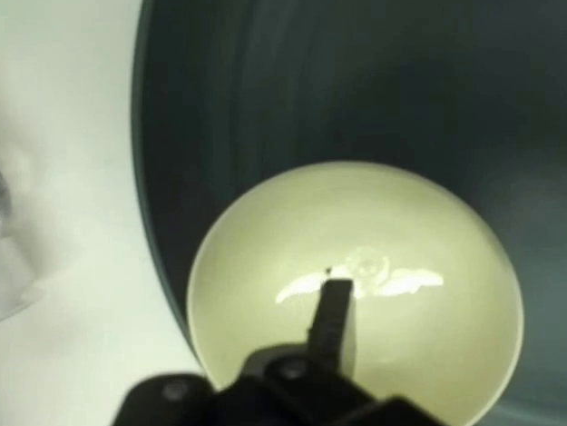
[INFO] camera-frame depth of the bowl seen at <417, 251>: 6.2 in.
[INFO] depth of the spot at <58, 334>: 9.2 in.
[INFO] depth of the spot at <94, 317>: 9.0 in.
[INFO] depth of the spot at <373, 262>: 6.3 in.
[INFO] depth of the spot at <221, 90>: 7.5 in.
